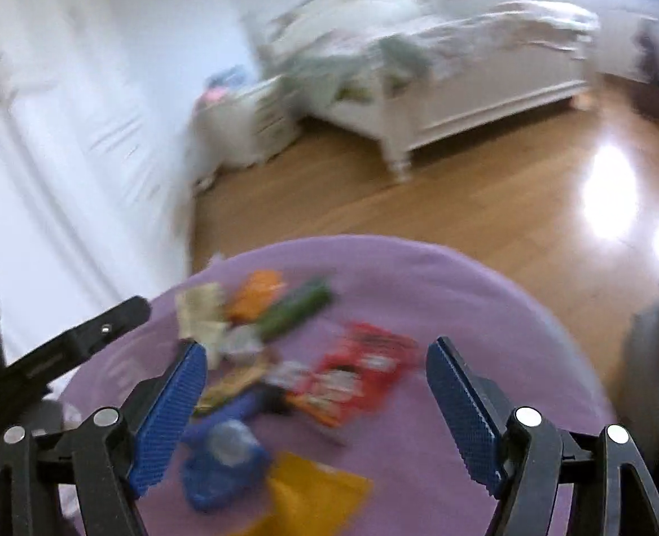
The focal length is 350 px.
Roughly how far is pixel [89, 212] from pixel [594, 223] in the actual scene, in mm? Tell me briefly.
roughly 1701 mm
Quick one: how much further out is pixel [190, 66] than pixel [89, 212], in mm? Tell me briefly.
Close to 1554 mm.
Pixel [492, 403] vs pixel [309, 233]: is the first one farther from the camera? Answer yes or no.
No
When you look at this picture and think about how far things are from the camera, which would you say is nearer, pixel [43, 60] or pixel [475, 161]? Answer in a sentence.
Pixel [43, 60] is in front.
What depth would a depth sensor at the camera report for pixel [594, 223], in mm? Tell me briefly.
About 1054 mm.
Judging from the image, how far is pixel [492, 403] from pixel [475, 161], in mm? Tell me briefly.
Estimated: 1855 mm.
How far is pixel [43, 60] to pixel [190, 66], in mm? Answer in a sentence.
It comes to 1985 mm.
